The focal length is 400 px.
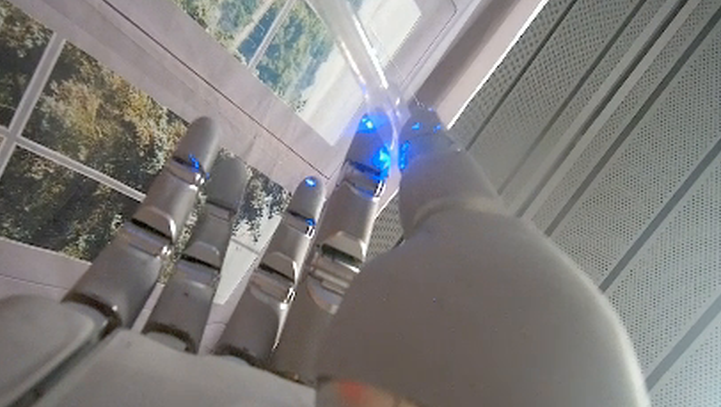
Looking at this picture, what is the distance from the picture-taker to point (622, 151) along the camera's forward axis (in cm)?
128.5

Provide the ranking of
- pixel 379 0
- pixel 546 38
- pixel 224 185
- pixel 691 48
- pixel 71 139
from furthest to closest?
pixel 546 38 → pixel 691 48 → pixel 379 0 → pixel 71 139 → pixel 224 185

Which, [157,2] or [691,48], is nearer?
[157,2]

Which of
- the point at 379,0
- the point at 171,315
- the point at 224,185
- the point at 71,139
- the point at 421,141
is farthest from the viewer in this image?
the point at 379,0

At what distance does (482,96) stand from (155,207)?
1577 mm

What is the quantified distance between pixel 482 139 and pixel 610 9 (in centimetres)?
49.5

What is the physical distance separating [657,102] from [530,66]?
0.38 meters

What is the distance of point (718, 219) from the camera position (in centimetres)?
111.7

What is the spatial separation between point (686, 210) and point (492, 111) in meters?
0.61

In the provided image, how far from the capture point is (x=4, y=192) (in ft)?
1.32

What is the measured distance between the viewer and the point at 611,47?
4.690 feet

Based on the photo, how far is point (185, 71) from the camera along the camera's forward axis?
19.24 inches

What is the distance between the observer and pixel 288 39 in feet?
1.85

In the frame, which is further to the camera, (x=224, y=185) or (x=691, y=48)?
(x=691, y=48)

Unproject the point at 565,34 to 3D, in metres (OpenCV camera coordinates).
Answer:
(0.648, -0.495, 1.521)

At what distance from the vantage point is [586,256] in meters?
1.21

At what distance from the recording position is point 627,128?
1.31 metres

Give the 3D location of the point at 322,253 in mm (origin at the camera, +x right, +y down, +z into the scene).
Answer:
(-13, 15, 129)

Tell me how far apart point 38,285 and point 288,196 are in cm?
39.1

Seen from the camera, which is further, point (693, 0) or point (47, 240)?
point (693, 0)

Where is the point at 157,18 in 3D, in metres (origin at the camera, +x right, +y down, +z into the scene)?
(-0.232, -0.193, 0.446)

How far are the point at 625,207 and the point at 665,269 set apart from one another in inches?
6.99

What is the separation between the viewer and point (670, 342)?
3.441 feet
